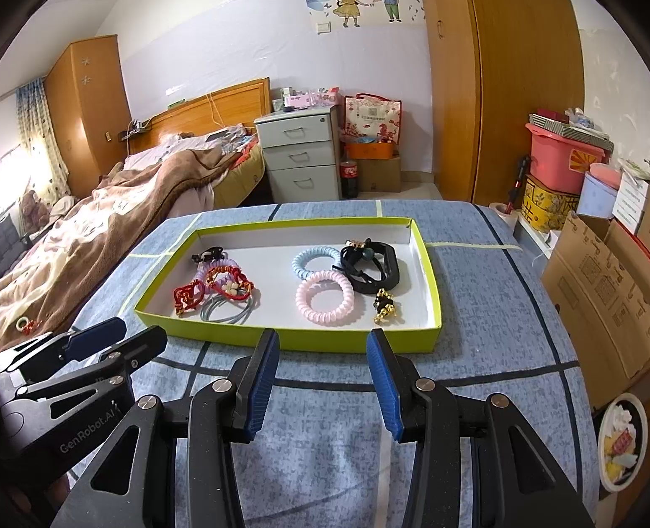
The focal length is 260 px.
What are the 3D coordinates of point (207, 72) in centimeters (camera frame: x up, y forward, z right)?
(141.5, 135.5, -85.3)

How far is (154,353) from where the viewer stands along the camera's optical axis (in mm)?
123

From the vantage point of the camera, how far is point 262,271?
274 mm

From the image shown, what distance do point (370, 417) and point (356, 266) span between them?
5.97 inches

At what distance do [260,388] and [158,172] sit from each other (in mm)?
1145

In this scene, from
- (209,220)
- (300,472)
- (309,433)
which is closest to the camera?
(300,472)

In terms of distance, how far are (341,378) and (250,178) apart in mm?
1207

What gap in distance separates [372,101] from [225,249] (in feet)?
4.601

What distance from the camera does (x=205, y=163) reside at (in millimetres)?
1117

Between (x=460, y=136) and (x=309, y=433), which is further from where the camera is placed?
(x=460, y=136)

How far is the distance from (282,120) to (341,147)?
431 mm

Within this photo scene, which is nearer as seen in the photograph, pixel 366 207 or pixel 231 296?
pixel 231 296

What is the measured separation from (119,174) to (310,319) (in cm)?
201.6

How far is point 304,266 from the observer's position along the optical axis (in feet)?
0.890

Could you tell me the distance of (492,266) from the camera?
0.782 ft

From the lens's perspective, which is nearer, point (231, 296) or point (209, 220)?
point (231, 296)

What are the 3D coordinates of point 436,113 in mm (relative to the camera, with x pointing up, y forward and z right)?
(905, 1246, 668)

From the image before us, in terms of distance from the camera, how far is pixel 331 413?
5.94 inches

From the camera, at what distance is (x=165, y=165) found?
2.819ft

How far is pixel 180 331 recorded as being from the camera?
0.657 feet

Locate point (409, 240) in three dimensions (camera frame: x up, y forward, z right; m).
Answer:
(0.026, 0.281, 0.096)

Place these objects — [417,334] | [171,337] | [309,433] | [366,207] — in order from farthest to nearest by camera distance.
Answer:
1. [366,207]
2. [171,337]
3. [417,334]
4. [309,433]

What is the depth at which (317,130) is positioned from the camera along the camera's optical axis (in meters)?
1.152
